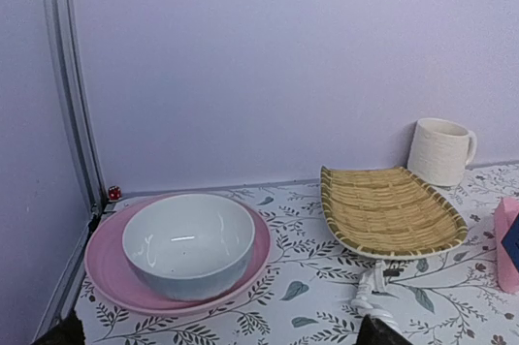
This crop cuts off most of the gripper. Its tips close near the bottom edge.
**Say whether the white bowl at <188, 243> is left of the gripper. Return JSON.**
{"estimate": true}

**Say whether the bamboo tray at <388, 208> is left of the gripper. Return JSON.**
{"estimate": false}

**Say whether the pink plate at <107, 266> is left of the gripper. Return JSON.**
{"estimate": true}

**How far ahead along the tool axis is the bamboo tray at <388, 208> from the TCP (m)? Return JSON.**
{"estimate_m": 0.270}

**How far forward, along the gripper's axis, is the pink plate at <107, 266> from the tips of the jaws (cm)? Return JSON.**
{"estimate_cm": 18.4}

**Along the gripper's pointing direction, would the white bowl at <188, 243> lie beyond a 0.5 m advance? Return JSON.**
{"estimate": false}

